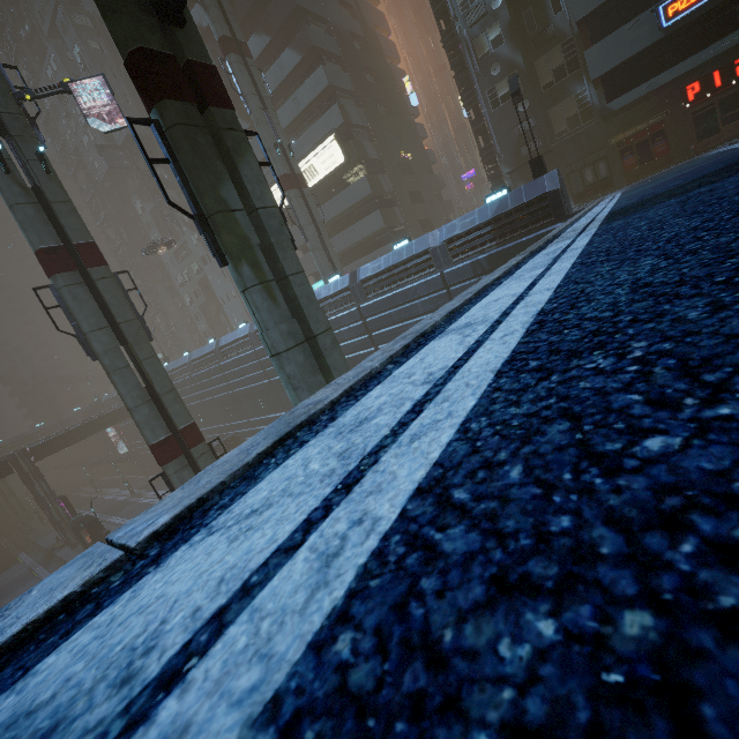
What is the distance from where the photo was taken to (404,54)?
168 ft

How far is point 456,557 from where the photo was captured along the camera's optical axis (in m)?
0.57

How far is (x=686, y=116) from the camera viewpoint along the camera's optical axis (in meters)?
21.1

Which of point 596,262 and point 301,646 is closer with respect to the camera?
point 301,646

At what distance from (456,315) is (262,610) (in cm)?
258

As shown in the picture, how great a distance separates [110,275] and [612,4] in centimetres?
2841

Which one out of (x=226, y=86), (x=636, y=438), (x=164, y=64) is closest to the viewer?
(x=636, y=438)

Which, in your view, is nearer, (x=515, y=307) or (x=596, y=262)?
(x=515, y=307)

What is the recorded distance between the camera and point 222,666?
56 centimetres

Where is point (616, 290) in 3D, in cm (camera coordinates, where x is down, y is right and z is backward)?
(-35, 108, -161)

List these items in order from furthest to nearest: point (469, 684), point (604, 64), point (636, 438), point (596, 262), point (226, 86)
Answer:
point (226, 86)
point (604, 64)
point (596, 262)
point (636, 438)
point (469, 684)

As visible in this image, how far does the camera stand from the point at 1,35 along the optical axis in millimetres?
53312

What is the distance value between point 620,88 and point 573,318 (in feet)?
89.8

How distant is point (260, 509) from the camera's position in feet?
3.32

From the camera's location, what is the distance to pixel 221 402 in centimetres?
3728

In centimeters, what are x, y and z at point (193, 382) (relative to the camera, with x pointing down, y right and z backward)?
(139, -1848, -3878)

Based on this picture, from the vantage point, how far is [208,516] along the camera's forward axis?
3.90 ft

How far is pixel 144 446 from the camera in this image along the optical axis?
54594mm

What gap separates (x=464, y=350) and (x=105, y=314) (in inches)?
732

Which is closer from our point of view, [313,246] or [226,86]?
[313,246]

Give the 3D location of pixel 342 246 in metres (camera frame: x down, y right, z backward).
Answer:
(-11.97, -2.64, -35.97)

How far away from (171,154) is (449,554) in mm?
10451

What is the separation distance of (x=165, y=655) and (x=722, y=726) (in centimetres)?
74
